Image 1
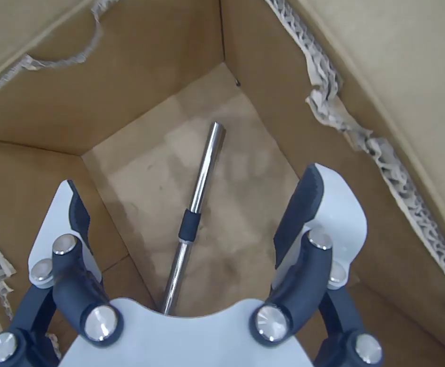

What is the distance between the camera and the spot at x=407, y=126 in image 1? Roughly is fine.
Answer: 10cm
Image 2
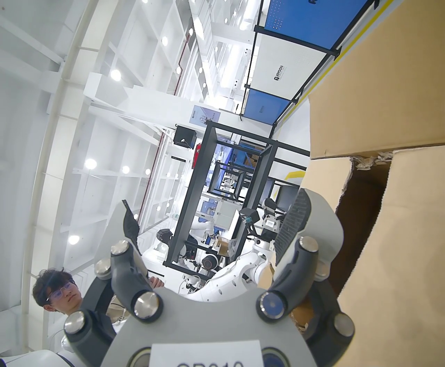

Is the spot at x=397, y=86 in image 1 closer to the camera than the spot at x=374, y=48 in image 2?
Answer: Yes
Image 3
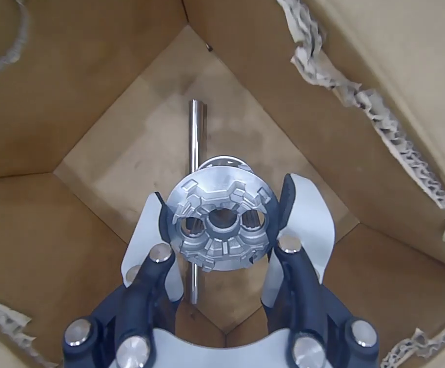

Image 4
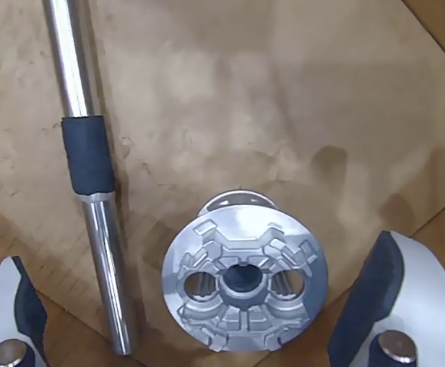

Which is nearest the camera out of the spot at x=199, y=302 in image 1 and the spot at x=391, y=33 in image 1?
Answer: The spot at x=391, y=33 in image 1
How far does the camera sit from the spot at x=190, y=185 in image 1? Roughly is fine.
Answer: 27cm
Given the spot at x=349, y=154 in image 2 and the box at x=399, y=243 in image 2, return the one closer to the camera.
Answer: The box at x=399, y=243 in image 2
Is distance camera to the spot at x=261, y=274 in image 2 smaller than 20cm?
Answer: No
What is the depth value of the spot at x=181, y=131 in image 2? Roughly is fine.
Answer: 358cm
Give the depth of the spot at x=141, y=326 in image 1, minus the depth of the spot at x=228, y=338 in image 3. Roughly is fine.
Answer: -23cm
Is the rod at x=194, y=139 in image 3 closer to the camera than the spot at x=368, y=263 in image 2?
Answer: No
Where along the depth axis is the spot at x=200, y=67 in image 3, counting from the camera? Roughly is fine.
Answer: 25cm
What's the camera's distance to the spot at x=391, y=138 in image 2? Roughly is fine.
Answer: 14cm
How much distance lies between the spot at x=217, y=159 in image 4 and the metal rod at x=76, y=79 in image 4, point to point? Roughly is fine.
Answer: 7cm
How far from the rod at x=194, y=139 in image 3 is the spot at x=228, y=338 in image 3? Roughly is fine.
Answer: 24cm
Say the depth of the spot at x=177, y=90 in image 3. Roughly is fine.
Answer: 25cm
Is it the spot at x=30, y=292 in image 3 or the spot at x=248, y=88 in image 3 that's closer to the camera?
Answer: The spot at x=30, y=292 in image 3
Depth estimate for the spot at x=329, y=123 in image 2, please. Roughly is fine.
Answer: 25cm
